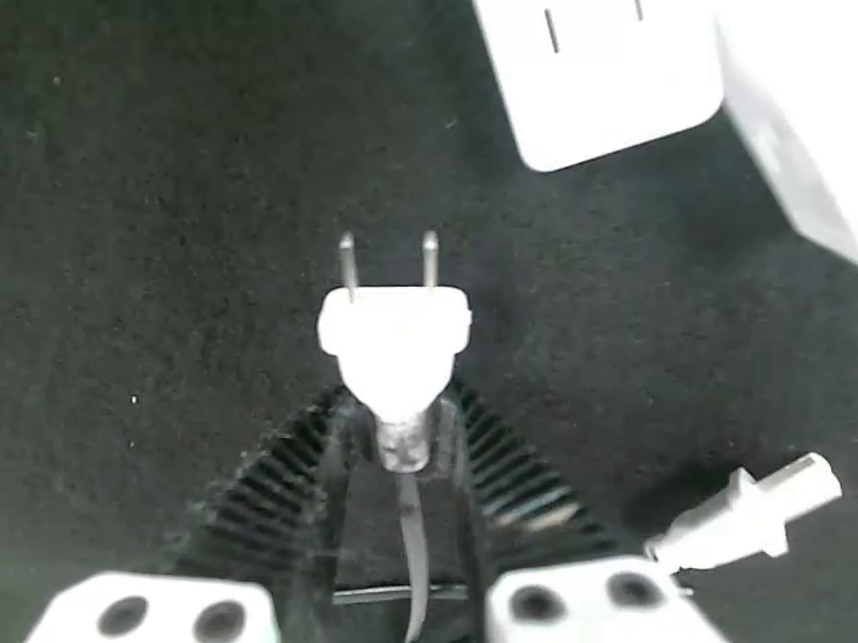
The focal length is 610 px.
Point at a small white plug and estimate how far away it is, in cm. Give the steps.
Pixel: (744, 509)
Opposite edges: (688, 568), (824, 460)
Apparent size = sqrt((824 - 688)**2 + (568 - 460)**2) = 174 px
Actual size ~ 4.5 cm
Distance from the camera = focal length * actual size / apparent size = 610 * 4.5 / 174 = 15.8 cm
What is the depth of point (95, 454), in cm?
17.3
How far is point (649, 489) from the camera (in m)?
0.160
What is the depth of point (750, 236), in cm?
12.4
